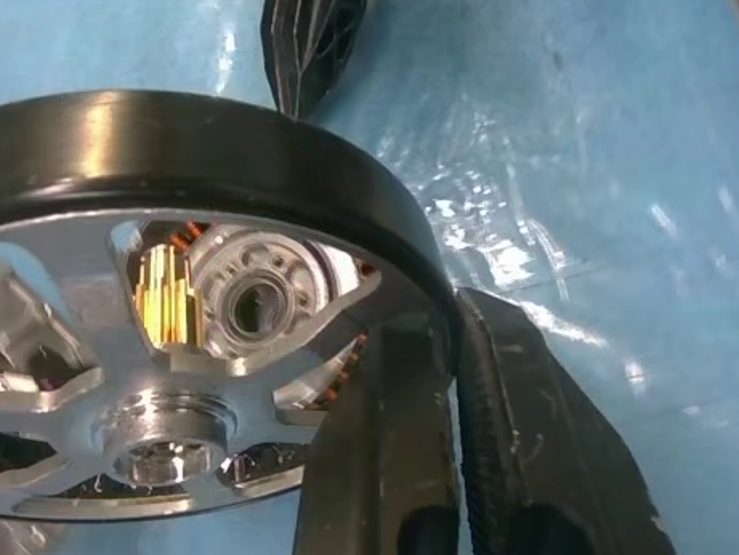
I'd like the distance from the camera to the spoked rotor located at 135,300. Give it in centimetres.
8.4 cm
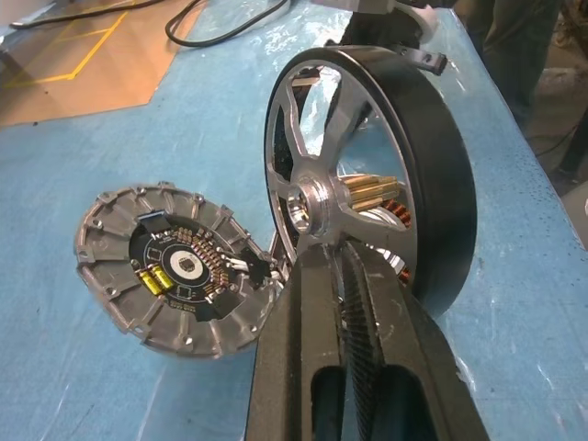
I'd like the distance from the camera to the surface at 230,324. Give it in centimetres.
15.2 cm
